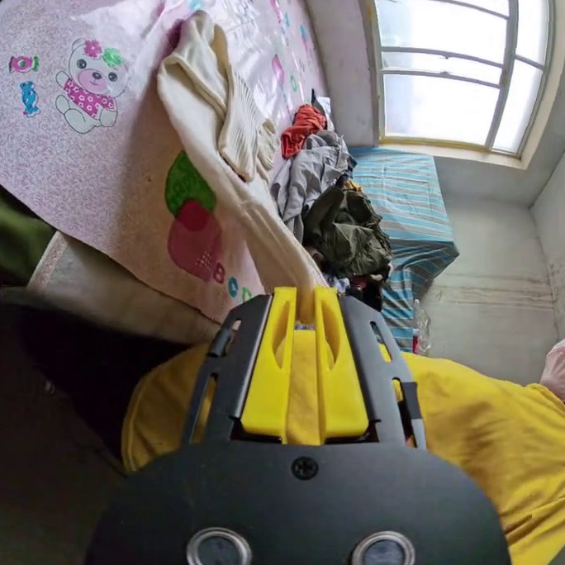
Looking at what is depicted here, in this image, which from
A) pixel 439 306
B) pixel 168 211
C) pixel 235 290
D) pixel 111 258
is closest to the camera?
pixel 111 258

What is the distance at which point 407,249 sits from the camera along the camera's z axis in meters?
1.620

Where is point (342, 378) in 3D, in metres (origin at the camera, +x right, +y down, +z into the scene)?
(0.020, 0.033, 0.073)

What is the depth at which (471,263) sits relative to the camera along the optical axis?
6.785 ft

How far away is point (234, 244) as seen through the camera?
50.7 centimetres

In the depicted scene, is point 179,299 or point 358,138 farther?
point 358,138

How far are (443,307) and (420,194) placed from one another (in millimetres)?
1160

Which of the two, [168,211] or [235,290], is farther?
[235,290]

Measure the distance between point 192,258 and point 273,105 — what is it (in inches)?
25.88

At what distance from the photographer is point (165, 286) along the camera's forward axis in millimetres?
324

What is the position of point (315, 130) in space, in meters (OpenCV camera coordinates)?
(0.140, -0.680, 0.911)

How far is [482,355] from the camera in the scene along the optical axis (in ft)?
5.651

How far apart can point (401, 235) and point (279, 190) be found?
1281 mm

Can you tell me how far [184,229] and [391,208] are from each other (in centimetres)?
182.7

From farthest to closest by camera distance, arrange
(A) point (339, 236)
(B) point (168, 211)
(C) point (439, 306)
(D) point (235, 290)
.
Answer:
(C) point (439, 306) → (A) point (339, 236) → (D) point (235, 290) → (B) point (168, 211)

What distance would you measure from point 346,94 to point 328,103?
56.0 centimetres

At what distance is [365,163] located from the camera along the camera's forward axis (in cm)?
209.8

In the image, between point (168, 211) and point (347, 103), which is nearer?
point (168, 211)

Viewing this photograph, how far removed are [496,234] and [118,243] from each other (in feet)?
11.130

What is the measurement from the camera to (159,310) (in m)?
0.318

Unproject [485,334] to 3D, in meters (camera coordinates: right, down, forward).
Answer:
(2.069, 0.517, 1.768)

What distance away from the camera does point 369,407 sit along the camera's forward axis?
0.063m

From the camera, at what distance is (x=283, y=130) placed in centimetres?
77.8
